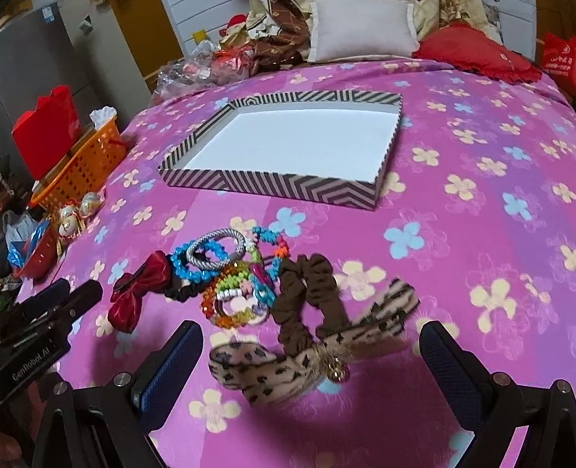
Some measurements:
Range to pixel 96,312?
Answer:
Around 26 centimetres.
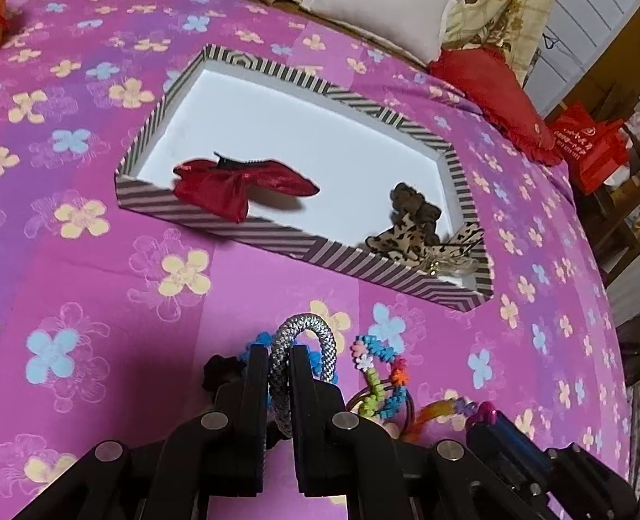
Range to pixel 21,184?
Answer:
Around 19 centimetres.
